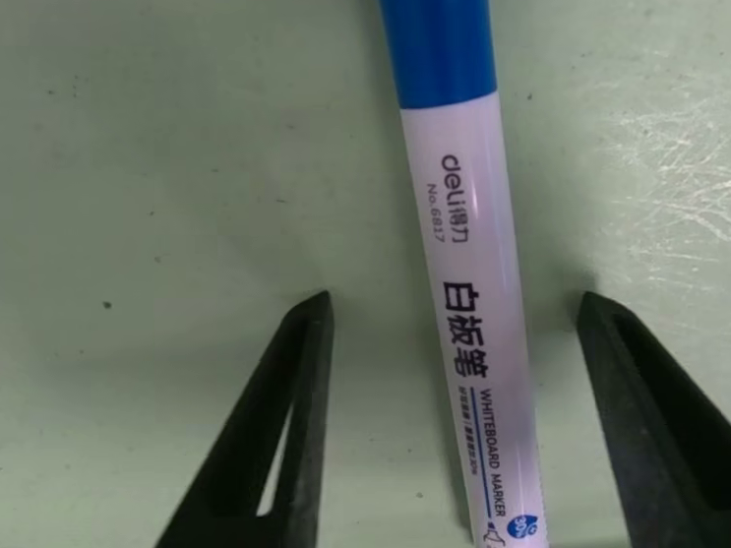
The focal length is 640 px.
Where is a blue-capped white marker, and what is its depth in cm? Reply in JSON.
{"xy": [460, 35], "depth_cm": 8.4}
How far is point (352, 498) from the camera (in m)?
0.143
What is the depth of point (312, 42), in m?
0.098
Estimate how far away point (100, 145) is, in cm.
10.5
